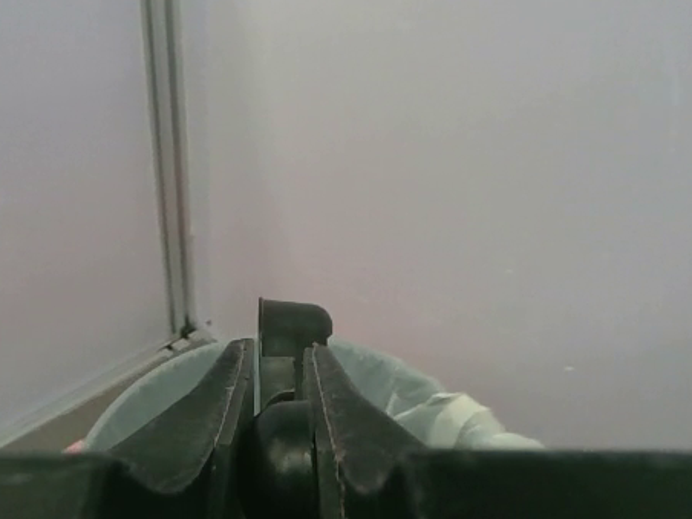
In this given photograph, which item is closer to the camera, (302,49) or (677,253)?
(677,253)

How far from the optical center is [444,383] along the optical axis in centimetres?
56.7

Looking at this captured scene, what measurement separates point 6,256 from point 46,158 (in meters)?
0.11

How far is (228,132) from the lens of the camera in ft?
2.07

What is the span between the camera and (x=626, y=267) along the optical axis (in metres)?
0.42

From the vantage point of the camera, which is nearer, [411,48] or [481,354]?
[411,48]

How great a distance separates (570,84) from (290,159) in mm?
272

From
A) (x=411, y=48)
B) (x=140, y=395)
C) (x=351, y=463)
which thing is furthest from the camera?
(x=411, y=48)

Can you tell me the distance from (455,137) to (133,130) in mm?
371

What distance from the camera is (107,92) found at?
2.002 feet

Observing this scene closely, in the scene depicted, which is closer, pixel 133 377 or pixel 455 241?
pixel 455 241

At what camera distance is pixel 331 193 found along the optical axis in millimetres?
569

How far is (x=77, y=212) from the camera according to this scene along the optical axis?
2.086 feet

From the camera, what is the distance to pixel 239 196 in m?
0.66

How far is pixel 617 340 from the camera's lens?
0.44 metres

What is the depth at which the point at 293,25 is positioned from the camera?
525 millimetres

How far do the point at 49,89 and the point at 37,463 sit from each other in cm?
62.0

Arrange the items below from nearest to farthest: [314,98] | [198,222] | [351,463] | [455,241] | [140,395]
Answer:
1. [351,463]
2. [140,395]
3. [455,241]
4. [314,98]
5. [198,222]

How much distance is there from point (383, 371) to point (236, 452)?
0.990 ft

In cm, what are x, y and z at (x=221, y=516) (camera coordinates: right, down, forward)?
(-1.5, 3.2, 7.2)

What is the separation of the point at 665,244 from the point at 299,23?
0.33 m

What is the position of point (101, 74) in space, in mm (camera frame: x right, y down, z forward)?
(-249, -189, 597)

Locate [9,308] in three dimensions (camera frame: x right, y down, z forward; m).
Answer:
(-0.364, 0.053, 0.616)
